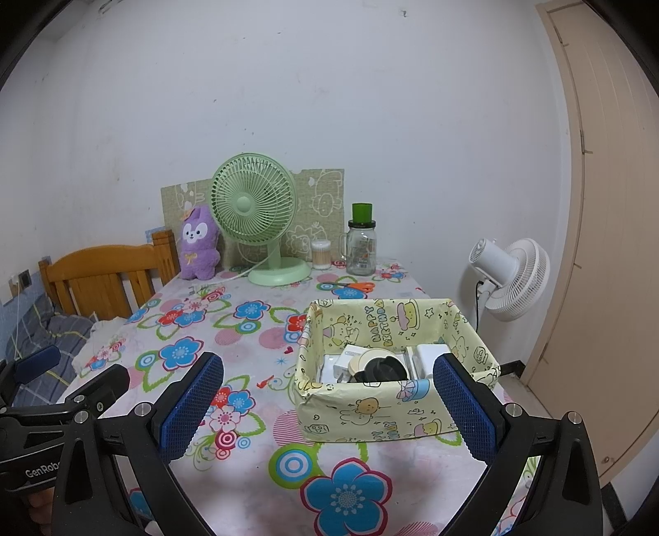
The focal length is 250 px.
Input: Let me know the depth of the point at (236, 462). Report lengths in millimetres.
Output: It's 205 millimetres away.
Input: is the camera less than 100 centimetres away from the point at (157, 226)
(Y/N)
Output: Y
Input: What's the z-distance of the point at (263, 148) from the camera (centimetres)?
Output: About 65.1 centimetres from the camera.
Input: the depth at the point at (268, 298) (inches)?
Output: It's roughly 22.0 inches from the lens.
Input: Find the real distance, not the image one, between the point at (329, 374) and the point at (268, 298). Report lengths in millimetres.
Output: Roughly 284 millimetres in a straight line.
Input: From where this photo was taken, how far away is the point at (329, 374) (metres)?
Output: It's 0.324 metres away.
